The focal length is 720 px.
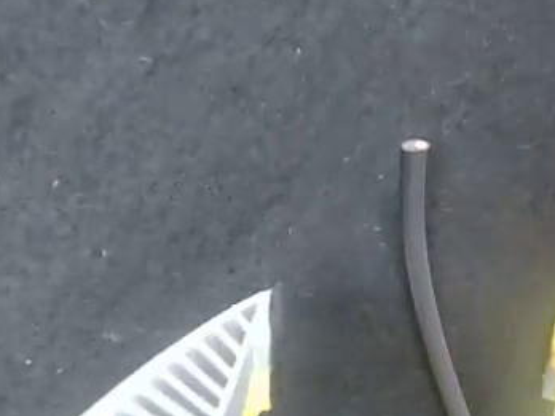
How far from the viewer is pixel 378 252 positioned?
5.93 inches

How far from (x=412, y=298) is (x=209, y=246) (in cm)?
4.4

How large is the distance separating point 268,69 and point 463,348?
0.072m

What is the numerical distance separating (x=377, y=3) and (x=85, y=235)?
0.243 feet

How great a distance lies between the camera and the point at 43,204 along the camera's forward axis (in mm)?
143

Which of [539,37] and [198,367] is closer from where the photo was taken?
[198,367]

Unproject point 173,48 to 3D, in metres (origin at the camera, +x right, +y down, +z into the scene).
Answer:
(-0.020, -0.031, 0.144)

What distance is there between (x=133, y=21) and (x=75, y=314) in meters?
0.058

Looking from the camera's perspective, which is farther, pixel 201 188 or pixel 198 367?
pixel 201 188

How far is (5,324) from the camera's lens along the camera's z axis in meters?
0.144

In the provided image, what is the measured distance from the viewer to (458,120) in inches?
5.95

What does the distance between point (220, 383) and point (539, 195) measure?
8.7 centimetres

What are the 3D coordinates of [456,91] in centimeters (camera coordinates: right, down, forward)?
(3.8, -2.5, 15.1)

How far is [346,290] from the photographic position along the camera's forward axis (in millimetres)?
150

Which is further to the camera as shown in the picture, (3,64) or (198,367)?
(3,64)

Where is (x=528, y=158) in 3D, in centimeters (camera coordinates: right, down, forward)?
(5.4, -1.1, 15.4)

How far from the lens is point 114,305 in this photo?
0.478 feet

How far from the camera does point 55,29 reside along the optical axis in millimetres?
142

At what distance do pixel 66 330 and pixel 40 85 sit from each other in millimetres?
47

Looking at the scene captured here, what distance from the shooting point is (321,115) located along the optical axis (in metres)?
0.148

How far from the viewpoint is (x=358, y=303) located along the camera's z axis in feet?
0.495
